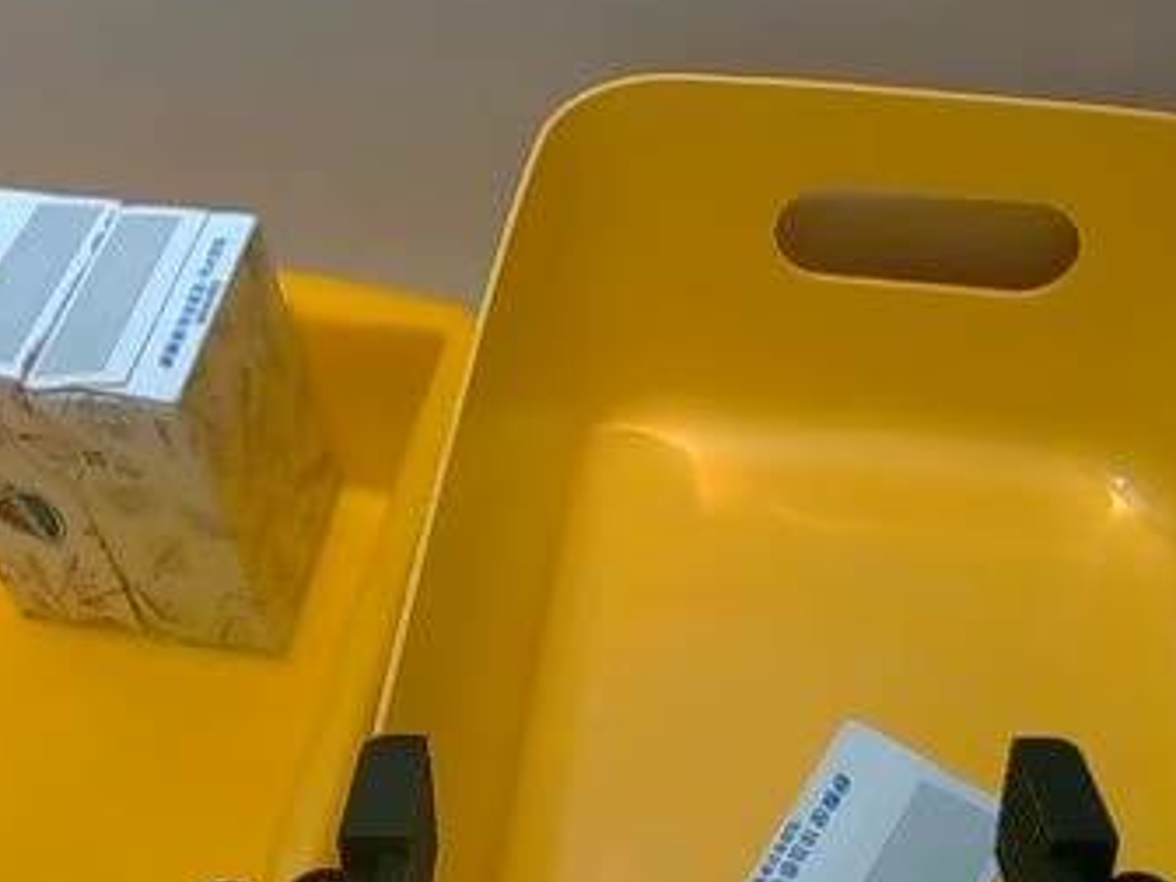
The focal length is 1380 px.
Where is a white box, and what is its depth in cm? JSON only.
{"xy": [166, 383], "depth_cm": 28.8}
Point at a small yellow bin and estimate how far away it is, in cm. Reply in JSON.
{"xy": [953, 421], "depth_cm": 41.2}
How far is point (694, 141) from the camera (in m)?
0.351
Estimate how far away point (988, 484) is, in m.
0.411
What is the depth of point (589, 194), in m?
0.352
